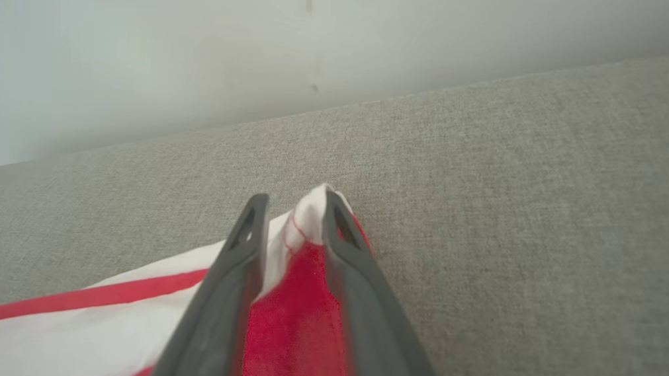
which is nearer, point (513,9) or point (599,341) point (599,341)
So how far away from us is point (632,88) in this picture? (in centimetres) 14.0
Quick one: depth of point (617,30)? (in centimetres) 25.2
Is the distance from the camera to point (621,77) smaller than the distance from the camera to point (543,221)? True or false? False
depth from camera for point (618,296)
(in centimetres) 9.2
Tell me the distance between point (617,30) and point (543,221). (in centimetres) 24.0
